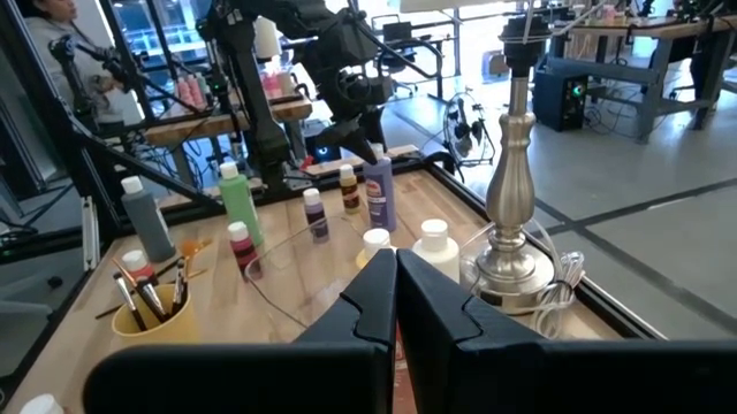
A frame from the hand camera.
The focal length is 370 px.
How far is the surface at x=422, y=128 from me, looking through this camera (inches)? Roughly 139.0 inches.
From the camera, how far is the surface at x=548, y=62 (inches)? Roughly 131.8 inches.
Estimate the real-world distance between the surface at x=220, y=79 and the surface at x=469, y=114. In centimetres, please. Roughly 170.0 centimetres.
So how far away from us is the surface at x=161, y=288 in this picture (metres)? Roughly 0.453 metres.
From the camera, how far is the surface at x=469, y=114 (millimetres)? Roughly 2683 millimetres.
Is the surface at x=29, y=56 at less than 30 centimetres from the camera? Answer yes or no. No.
